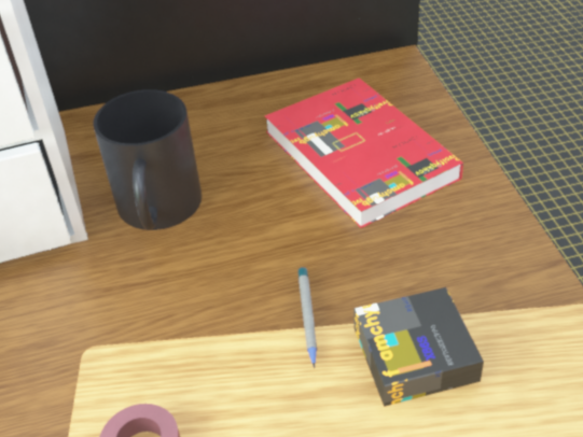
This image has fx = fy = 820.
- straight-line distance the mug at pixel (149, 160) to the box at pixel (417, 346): 279 millimetres
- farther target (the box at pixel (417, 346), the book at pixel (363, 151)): the book
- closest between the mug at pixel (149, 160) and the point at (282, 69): the mug at pixel (149, 160)
